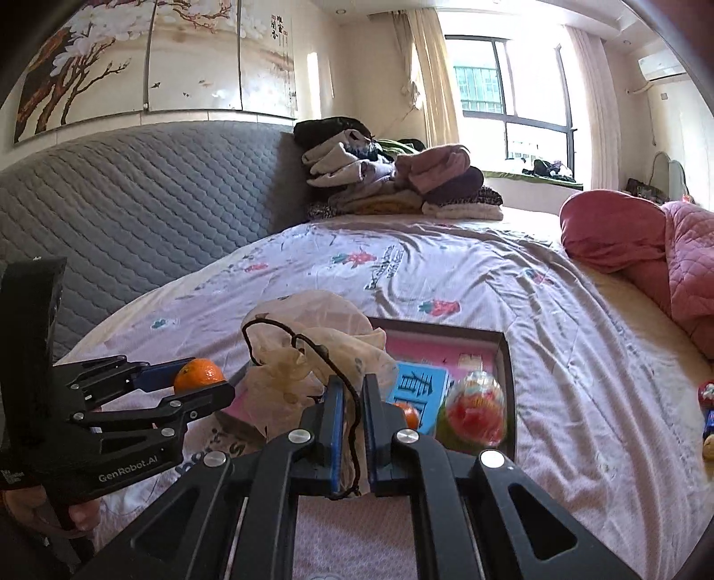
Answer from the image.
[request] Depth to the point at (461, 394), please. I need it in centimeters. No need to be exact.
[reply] Its depth is about 21 cm.
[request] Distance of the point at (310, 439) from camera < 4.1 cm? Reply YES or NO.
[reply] NO
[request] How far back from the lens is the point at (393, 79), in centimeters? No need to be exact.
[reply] Estimated at 199 cm.
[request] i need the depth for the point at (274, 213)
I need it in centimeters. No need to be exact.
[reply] Close to 117 cm.
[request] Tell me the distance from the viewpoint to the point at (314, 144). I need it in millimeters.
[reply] Looks like 1306 mm.
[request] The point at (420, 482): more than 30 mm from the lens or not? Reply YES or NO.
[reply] YES
